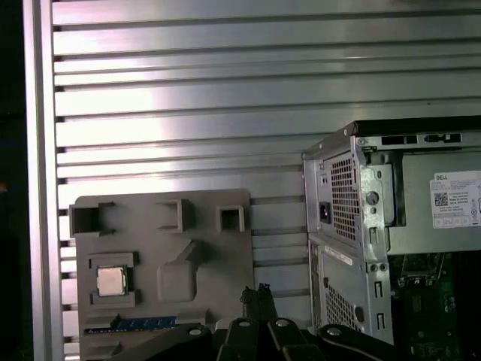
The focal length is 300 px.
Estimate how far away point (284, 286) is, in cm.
37.8
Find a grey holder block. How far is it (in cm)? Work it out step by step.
Location: (176, 274)
Endpoints: (157, 271), (196, 271)
Size in the image = 196 - 157 = 39 px
True size: about 3.0 cm
Distance = focal length * true size / size in the image = 300 * 3.0 / 39 = 23.1 cm
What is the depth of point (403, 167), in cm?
22.6
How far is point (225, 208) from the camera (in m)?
0.34
